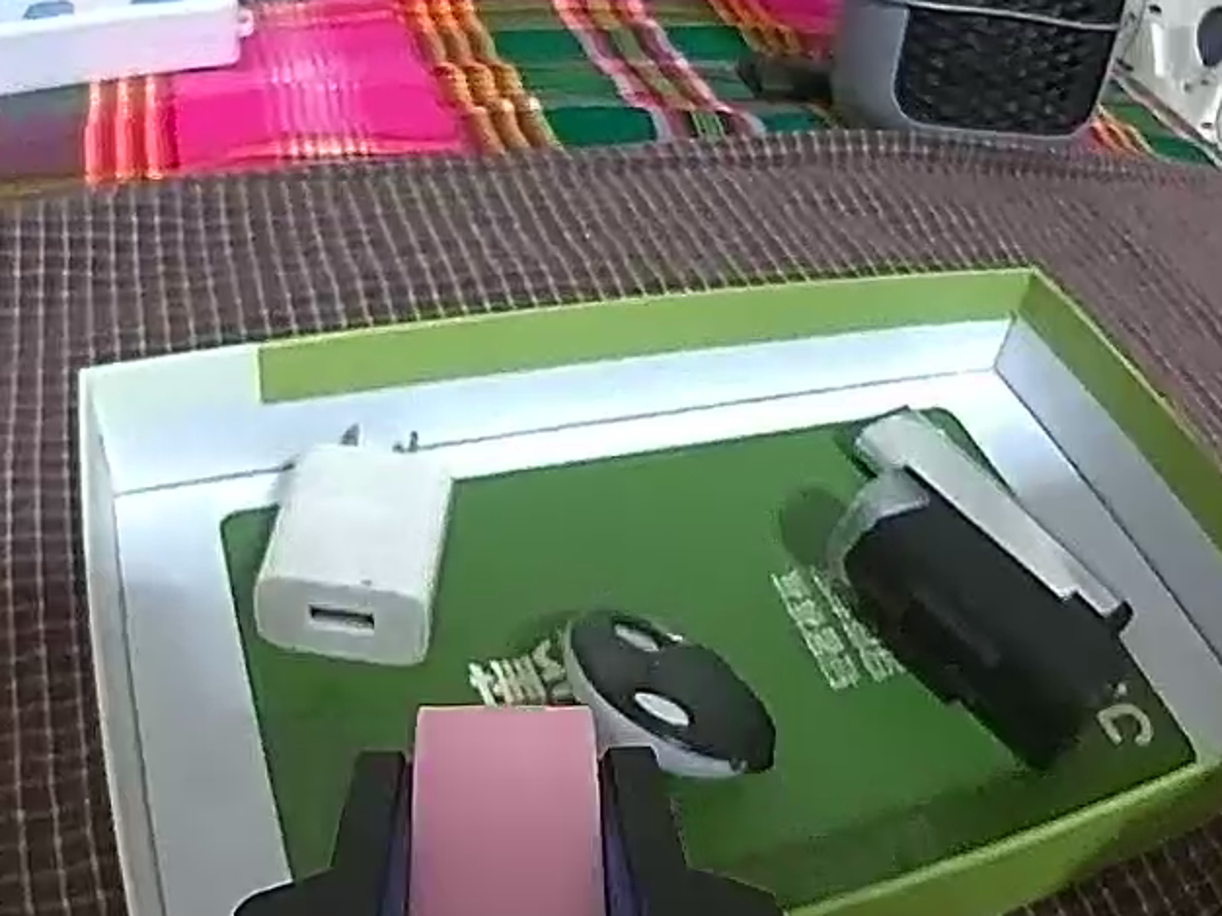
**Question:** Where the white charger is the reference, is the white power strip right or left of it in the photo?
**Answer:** Left.

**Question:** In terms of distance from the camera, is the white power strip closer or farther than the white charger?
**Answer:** Farther.

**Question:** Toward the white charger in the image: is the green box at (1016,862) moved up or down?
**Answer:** Up.

